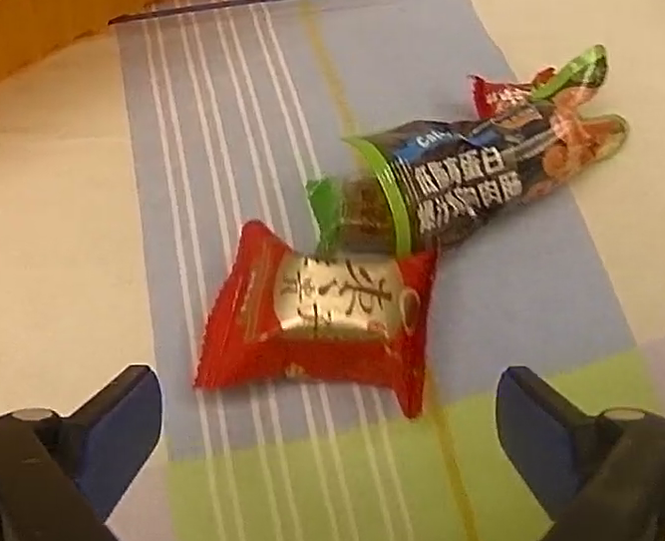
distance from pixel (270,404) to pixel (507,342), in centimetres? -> Estimated: 7.6cm.
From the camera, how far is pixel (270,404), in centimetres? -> Depth: 21.1cm.
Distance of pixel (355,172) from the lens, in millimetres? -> Close to 254mm.
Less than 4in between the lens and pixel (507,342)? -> no
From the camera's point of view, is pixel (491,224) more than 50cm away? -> no
